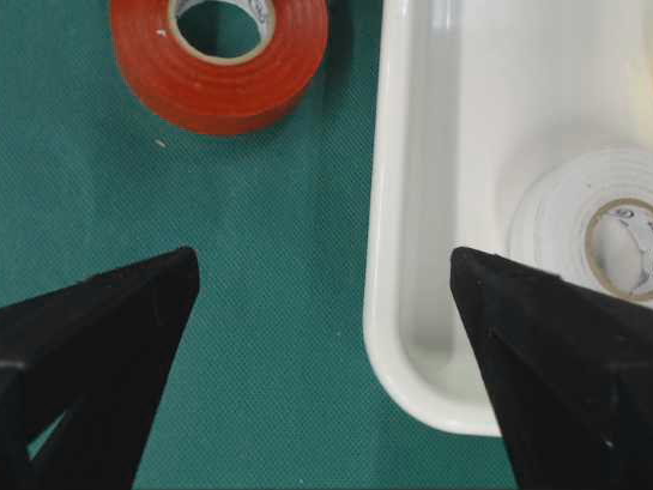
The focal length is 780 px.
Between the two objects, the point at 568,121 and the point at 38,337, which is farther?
the point at 568,121

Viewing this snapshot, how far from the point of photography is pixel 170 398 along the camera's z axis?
0.255 metres

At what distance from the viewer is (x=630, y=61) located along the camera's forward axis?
31.2 cm

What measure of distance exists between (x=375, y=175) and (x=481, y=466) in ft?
0.359

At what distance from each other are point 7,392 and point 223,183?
195 millimetres

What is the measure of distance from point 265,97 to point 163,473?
0.127 meters

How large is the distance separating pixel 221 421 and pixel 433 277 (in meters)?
0.088

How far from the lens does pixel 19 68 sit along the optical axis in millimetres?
269

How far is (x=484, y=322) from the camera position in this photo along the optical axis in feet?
0.450

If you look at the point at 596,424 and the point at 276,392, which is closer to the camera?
the point at 596,424

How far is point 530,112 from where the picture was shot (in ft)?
0.983

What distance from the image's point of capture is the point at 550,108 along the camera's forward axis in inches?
11.87

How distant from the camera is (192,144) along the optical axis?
0.275m

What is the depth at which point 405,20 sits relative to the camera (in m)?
0.248

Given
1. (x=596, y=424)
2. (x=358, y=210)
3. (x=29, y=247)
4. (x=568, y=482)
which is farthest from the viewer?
(x=358, y=210)

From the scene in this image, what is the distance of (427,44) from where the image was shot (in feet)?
0.970

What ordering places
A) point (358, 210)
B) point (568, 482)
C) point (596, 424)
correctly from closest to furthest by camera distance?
1. point (596, 424)
2. point (568, 482)
3. point (358, 210)

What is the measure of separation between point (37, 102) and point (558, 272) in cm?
18.9

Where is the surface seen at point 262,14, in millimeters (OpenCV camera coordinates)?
(-22, -81, 274)

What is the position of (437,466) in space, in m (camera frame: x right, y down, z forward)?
(0.038, 0.076, 0.267)

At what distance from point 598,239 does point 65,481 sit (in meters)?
0.217

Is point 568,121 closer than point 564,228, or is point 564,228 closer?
point 564,228

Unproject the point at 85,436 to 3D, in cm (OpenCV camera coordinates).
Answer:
(-3.8, 3.0, 12.1)
